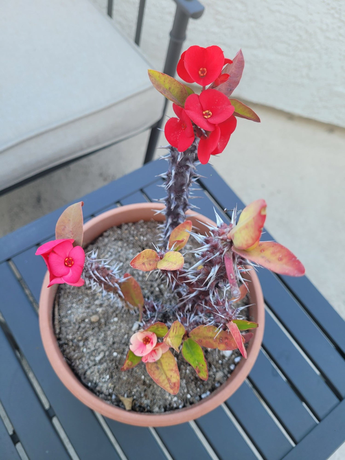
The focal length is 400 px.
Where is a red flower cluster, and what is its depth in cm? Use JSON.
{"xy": [202, 104], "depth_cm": 27.6}
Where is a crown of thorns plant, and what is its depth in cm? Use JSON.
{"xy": [215, 250], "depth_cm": 29.8}
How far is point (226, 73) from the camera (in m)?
0.288
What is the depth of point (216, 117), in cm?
27.3
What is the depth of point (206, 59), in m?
0.275
